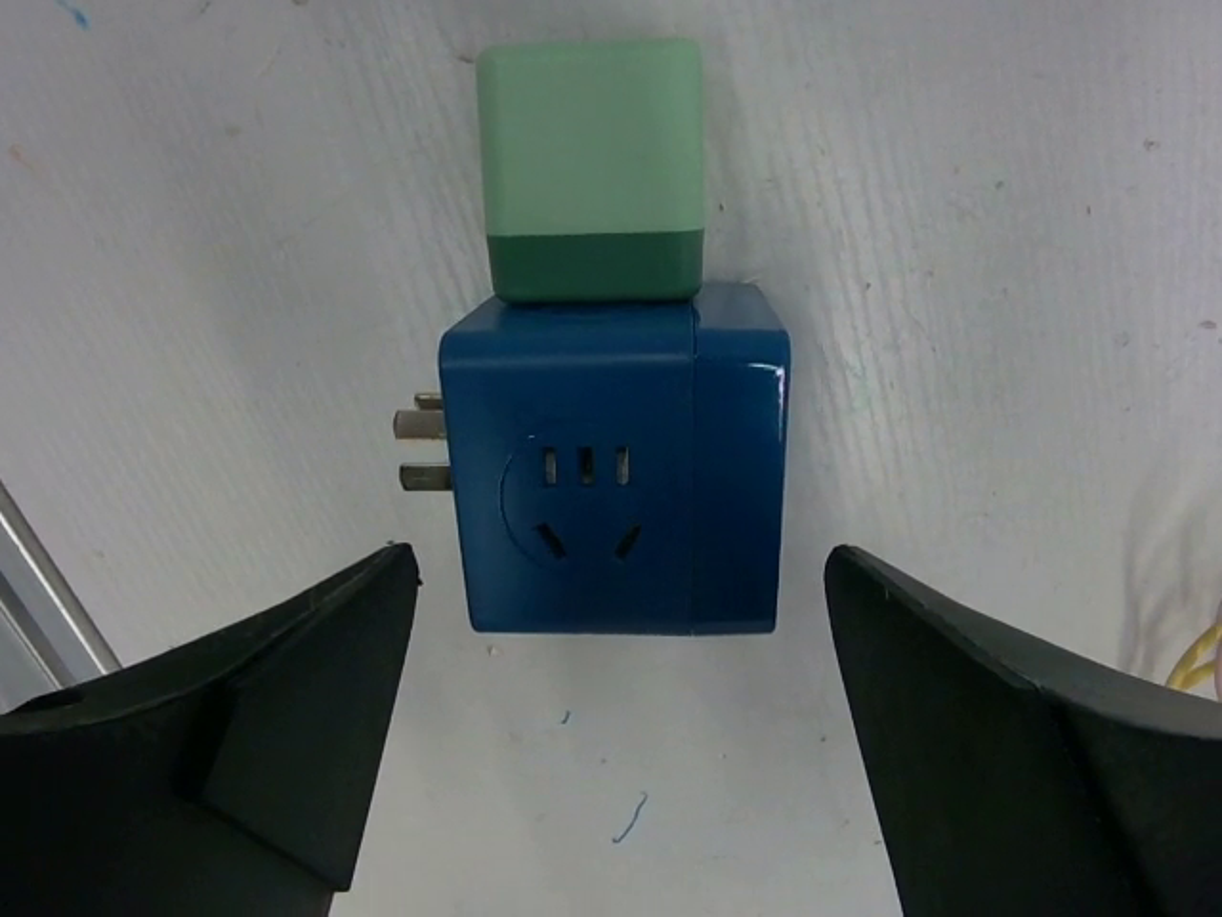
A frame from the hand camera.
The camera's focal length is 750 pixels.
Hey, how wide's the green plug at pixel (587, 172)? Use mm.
The real-world width of the green plug at pixel (587, 172) is close to 40 millimetres.
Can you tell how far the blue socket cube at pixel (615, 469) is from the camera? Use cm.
From the lens, the blue socket cube at pixel (615, 469) is about 13 centimetres away.
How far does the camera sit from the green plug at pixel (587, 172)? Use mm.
In camera coordinates, the green plug at pixel (587, 172) has a depth of 132 millimetres.
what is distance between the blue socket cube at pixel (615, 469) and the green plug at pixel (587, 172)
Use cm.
Measured in 3D, the distance from the blue socket cube at pixel (615, 469) to the green plug at pixel (587, 172) is 5 centimetres.
